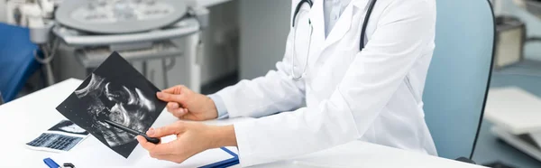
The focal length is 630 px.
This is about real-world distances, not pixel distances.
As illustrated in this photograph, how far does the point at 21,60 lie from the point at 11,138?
786 millimetres

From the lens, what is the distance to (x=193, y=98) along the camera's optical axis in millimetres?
1217

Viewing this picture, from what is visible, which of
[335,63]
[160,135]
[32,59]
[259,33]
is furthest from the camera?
[259,33]

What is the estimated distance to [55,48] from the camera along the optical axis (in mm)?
2006

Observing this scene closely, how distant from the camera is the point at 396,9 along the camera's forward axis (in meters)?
1.04

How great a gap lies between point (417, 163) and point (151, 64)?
1658 mm

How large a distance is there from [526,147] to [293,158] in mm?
1690

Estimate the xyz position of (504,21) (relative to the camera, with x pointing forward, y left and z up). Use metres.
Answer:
(3.10, -1.15, 0.31)

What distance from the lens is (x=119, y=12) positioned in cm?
189

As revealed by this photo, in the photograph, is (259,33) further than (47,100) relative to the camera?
Yes

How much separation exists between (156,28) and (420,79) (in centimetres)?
94

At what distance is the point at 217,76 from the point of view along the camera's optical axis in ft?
10.3

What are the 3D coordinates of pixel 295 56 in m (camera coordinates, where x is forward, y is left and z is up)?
(1.30, -0.05, 0.06)

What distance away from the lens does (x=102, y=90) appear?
1.09 m

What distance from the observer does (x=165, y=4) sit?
2.01 meters

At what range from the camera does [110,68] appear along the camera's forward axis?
113 cm

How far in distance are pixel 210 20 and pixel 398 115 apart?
190cm

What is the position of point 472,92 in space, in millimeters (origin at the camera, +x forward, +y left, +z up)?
(1270, -407, -17)

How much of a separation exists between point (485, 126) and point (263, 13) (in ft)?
3.55

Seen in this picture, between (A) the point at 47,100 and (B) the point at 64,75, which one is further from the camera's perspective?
(B) the point at 64,75

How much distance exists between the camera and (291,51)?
4.32ft

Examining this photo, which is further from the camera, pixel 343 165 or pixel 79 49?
pixel 79 49

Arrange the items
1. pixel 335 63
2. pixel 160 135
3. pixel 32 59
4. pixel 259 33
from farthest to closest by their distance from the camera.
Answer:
1. pixel 259 33
2. pixel 32 59
3. pixel 335 63
4. pixel 160 135
